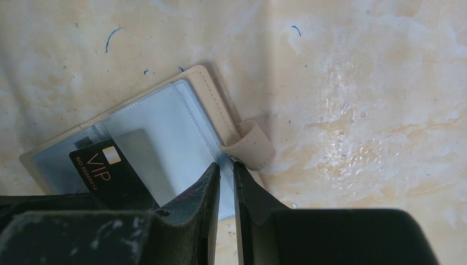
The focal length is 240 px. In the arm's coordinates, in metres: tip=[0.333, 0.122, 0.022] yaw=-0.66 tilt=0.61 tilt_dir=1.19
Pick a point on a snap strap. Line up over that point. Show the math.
Snap strap: at (251, 146)
Spot straight below the gripper: (229, 162)
Offset right in the picture ≈ 0.015 m
Offset up in the picture ≈ 0.015 m
Picture right, in the arm's axes = (cos(yaw), sin(yaw)) = (cos(-0.66), sin(-0.66)) = (0.790, -0.613)
Picture up, in the arm's axes = (-sin(yaw), cos(yaw)) = (0.613, 0.790)
Move = offset right × picture right + offset up × picture up = 0.015 × (0.790, -0.613) + 0.015 × (0.613, 0.790) = (0.021, 0.003) m
Target = tip + move = (0.333, 0.122) + (0.021, 0.003) = (0.354, 0.125) m
Distance to move = √(0.021² + 0.003²) = 0.021 m
Lined up before the move (within 0.02 m)? 0.021 ≥ 0.02, so no
